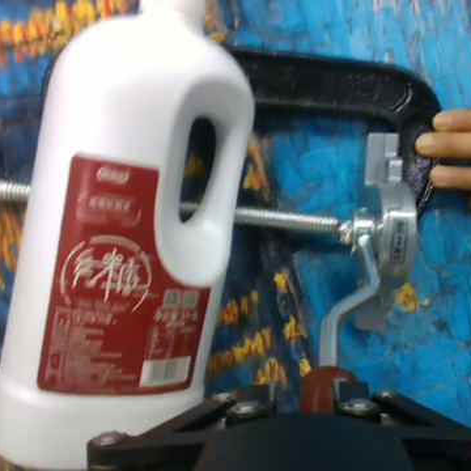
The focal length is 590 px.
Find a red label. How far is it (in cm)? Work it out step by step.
Pixel: (124, 319)
Edge pixels: (114, 394), (149, 169)
Apparent span = √((149 − 114)² + (394 − 169)²) = 228 px
True span ≈ 13.0 cm
Depth = focal length × true span / apparent span = 590 × 13.0 / 228 = 33.6 cm
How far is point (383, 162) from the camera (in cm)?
42.3
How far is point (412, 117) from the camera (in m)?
0.443
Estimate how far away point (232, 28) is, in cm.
43.7
